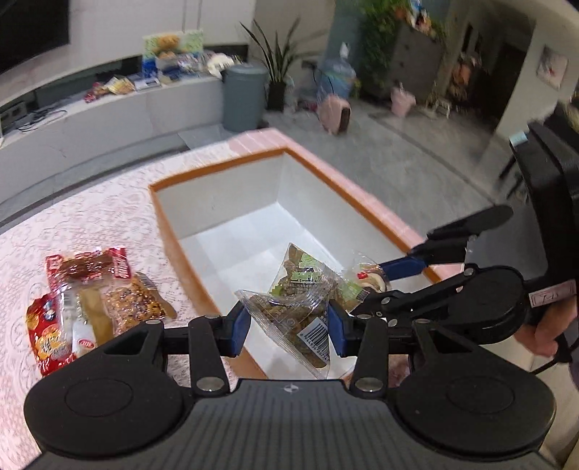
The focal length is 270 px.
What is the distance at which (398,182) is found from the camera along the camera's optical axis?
1.342m

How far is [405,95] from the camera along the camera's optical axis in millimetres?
2020

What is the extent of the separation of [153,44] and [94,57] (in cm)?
36.0

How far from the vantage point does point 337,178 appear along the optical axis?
0.547 metres

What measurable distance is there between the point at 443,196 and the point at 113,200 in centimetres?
153.1

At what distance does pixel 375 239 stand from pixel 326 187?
0.098m

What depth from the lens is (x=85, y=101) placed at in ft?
3.300

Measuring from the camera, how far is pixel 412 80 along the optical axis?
7.041 feet

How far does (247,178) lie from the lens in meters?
0.374

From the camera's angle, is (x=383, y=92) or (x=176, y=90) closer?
(x=176, y=90)

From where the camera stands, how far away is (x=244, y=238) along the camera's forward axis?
40.5 cm

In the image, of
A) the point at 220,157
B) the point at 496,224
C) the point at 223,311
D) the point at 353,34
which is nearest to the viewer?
the point at 496,224

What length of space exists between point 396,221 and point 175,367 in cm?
44.1

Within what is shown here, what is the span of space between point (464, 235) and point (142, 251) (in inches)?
15.45

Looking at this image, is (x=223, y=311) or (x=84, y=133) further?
(x=84, y=133)

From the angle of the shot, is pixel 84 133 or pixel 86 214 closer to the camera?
pixel 86 214

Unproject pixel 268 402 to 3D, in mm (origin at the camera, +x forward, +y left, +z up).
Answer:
(55, 5, -38)

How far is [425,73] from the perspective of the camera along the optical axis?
2164 millimetres

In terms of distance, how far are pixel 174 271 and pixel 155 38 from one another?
4.986 ft

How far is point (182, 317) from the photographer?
0.303 metres

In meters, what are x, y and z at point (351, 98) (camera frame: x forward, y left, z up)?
(2.165, -0.552, 1.294)

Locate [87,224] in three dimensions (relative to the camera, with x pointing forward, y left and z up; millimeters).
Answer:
(358, 341, 28)

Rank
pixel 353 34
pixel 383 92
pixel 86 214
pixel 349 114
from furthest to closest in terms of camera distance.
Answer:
pixel 383 92 → pixel 353 34 → pixel 349 114 → pixel 86 214
